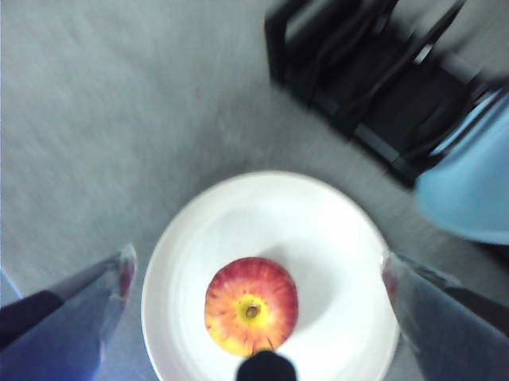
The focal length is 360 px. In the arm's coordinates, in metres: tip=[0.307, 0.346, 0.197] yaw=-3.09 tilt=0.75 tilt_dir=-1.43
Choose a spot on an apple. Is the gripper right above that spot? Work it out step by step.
Apple: at (250, 305)
Going straight down, the gripper lands at: (271, 289)
Error right in the picture ≈ -0.013 m
Error up in the picture ≈ -0.009 m
Picture right, in the arm's axes = (cos(yaw), sin(yaw)) = (cos(-3.09), sin(-3.09)) = (-0.999, -0.052)
Picture up, in the arm's axes = (-sin(yaw), cos(yaw)) = (0.052, -0.999)
Move = error right × picture right + error up × picture up = -0.013 × (-0.999, -0.052) + (-0.009) × (0.052, -0.999) = (0.013, 0.010) m
Target = tip + move = (0.307, 0.346) + (0.013, 0.010) = (0.320, 0.356) m
Length of the move = √(0.013² + 0.010²) = 0.016 m
Lined up (within 0.02 m)? 0.016 < 0.02, so yes
